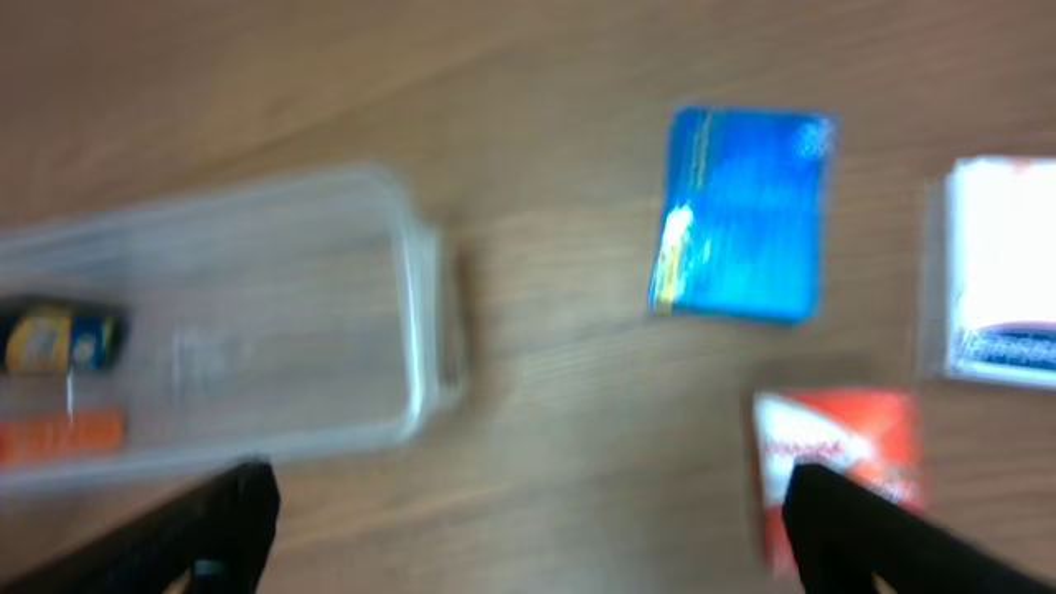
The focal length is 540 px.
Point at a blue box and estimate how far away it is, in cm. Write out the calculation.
Location: (749, 159)
Edges: (732, 314), (752, 110)
Apparent size = √((752 - 732)² + (314 - 110)²) = 205 px
Real size ≈ 11.4 cm
Distance = focal length · real size / apparent size = 540 · 11.4 / 205 = 30.0 cm
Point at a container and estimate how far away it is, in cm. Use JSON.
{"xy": [276, 279], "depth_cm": 36.7}
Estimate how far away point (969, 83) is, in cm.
30.3
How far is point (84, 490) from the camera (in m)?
0.371
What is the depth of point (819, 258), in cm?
27.6
